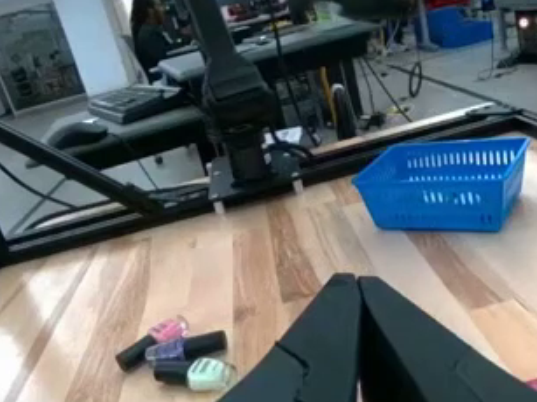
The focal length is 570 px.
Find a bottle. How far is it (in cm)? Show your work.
Location: (207, 374)
Endpoints: (154, 374), (235, 374)
Apparent size = 235 - 154 = 81 px
Physical size: about 6.1 cm
Distance = focal length * physical size / apparent size = 570 * 6.1 / 81 = 42.9 cm
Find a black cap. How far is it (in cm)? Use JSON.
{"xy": [172, 371], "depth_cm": 41.2}
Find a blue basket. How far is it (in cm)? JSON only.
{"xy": [436, 184], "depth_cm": 52.0}
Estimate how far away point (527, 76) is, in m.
4.58
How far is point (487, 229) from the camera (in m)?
0.52
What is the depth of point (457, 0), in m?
5.33
